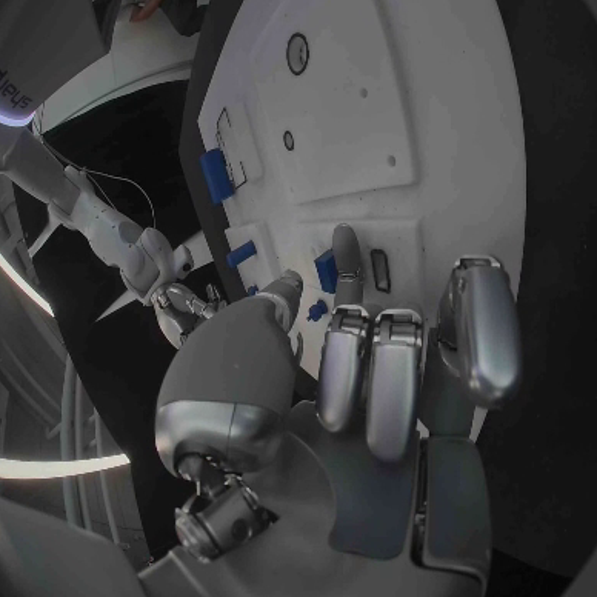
- depth at the spot at (388, 302): 4.7 in
- depth at the spot at (391, 102): 2.6 in
- depth at the spot at (340, 68): 3.0 in
- depth at the spot at (245, 80): 5.7 in
- depth at the spot at (480, 162): 2.2 in
- depth at the spot at (154, 185): 44.9 in
